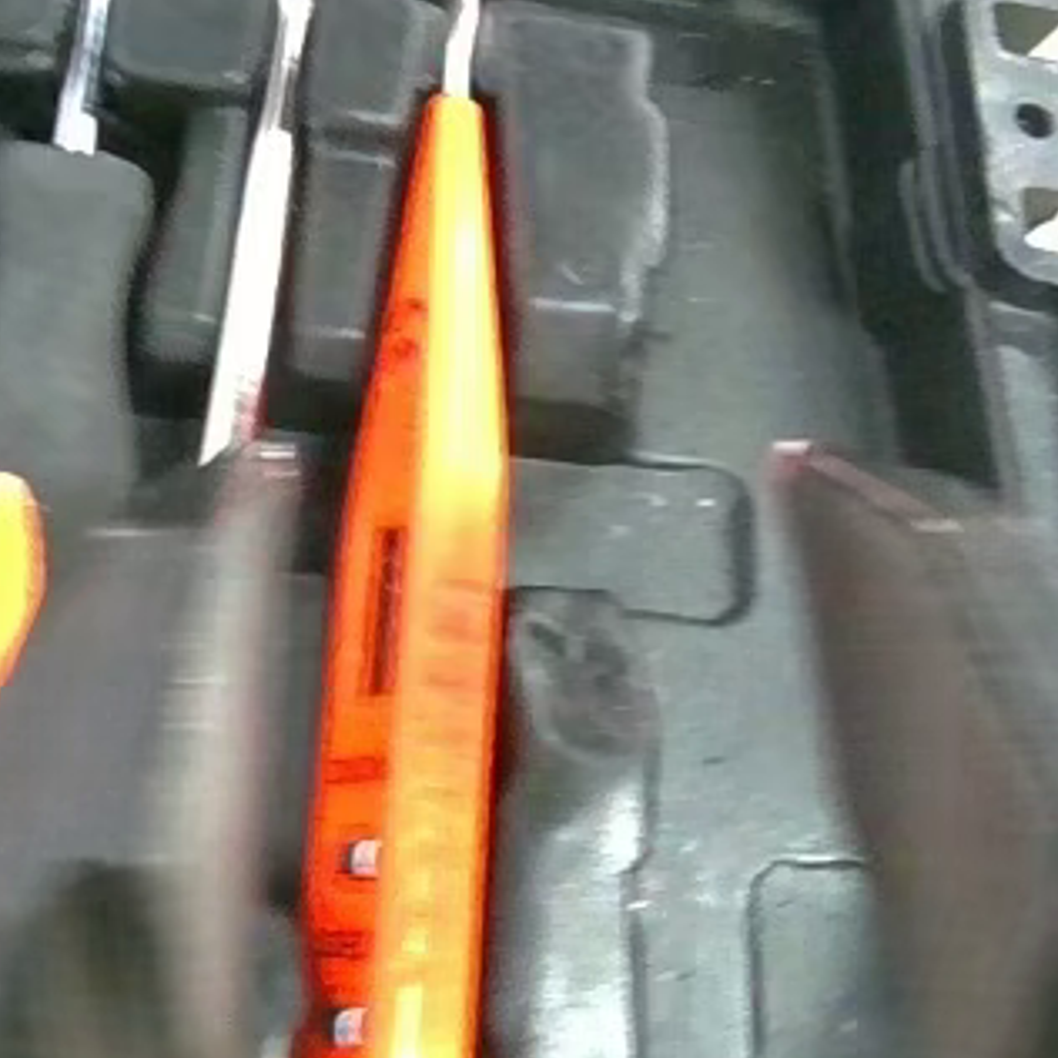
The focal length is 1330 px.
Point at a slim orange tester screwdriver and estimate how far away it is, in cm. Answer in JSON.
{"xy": [413, 684], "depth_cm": 12.2}
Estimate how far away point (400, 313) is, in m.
0.143
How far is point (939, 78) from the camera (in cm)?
16.3
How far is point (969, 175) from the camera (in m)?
0.156
